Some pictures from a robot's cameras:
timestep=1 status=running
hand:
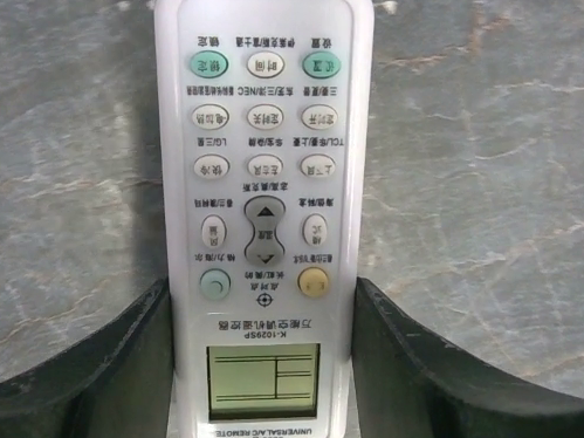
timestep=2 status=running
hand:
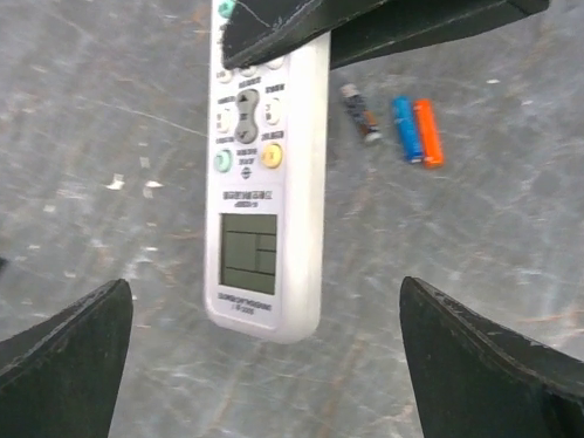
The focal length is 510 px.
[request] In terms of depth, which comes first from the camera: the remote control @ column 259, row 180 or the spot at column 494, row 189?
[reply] the remote control @ column 259, row 180
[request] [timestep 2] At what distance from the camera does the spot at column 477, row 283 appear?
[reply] approx. 28.1 cm
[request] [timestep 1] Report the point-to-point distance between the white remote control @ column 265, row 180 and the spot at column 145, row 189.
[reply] approx. 4.0 cm
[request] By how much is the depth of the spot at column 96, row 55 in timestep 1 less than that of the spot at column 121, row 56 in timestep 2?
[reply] 22.4 cm
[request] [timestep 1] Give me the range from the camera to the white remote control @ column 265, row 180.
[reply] approx. 12.0 cm
